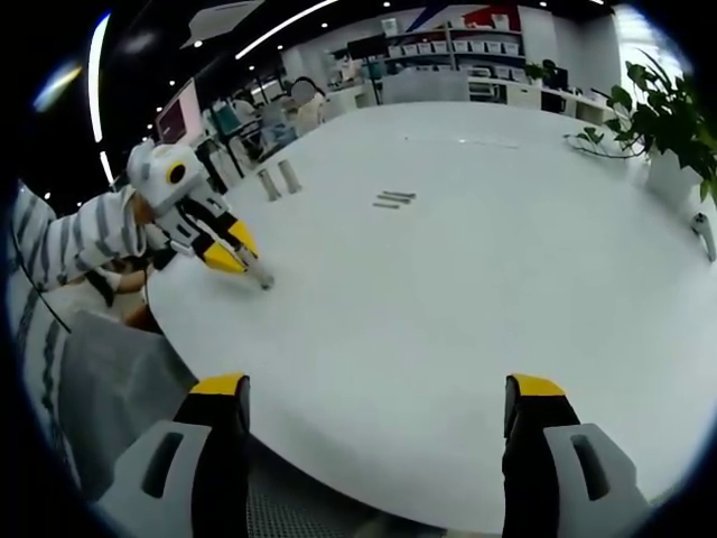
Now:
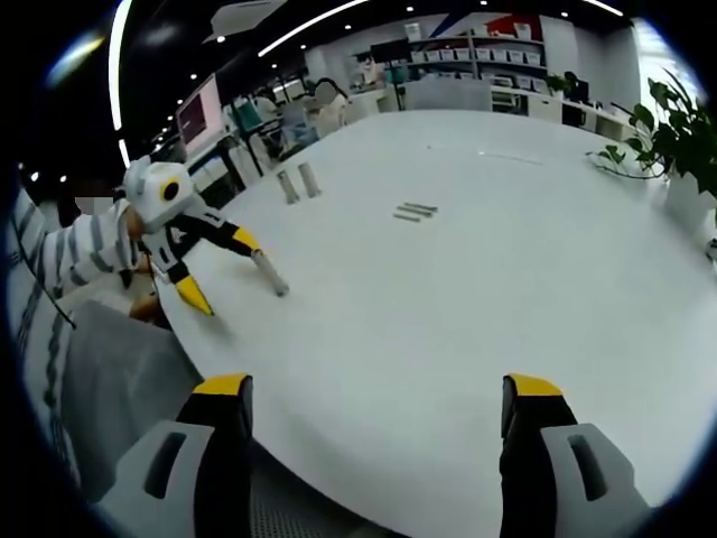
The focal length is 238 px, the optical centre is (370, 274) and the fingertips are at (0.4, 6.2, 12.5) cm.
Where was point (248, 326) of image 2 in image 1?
[235, 323]
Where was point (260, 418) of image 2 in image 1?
[256, 415]
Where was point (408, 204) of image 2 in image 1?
[387, 192]
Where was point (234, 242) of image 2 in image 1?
[228, 236]
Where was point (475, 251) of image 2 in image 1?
[455, 235]
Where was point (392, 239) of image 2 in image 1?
[374, 229]
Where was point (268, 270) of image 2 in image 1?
[253, 265]
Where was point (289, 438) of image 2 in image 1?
[287, 432]
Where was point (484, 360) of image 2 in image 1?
[477, 354]
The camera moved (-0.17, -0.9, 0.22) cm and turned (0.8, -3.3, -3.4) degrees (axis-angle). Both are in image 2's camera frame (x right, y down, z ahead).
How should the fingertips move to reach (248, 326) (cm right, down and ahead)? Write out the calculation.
Match in image 1: (235, 323)
Lens distortion: too large to triangulate
Estimated depth ≈ 23.6 cm
Right of the camera ≈ -13.6 cm
Down from the camera ≈ 5.9 cm
Offset = (right, down, depth) - fingertips = (-13.6, 5.9, 23.6) - (0.4, 6.2, 12.5) = (-14.0, -0.3, 11.1) cm
If I closed now, would that point be between the fingertips? no
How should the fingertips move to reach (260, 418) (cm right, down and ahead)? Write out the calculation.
Match in image 1: (256, 415)
Lens distortion: too large to triangulate
Estimated depth ≈ 16.0 cm
Right of the camera ≈ -9.4 cm
Down from the camera ≈ 12.4 cm
Offset = (right, down, depth) - fingertips = (-9.4, 12.4, 16.0) - (0.4, 6.2, 12.5) = (-9.8, 6.2, 3.5) cm
If I closed now, would that point be between the fingertips? no
